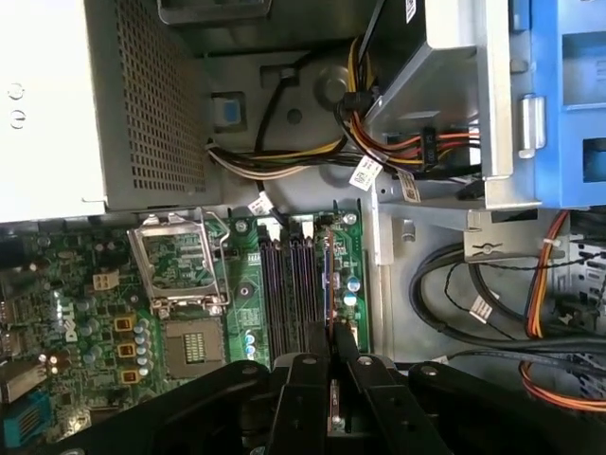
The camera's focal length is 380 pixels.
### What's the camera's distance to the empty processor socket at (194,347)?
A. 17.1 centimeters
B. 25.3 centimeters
B

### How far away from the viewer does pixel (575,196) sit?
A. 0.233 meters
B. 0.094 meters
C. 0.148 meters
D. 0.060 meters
B

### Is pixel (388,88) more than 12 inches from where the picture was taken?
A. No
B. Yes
A

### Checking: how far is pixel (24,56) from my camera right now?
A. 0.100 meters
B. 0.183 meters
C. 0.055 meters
A

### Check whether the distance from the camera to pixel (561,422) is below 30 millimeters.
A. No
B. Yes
A

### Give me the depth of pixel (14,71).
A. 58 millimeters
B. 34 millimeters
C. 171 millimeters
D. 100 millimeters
D

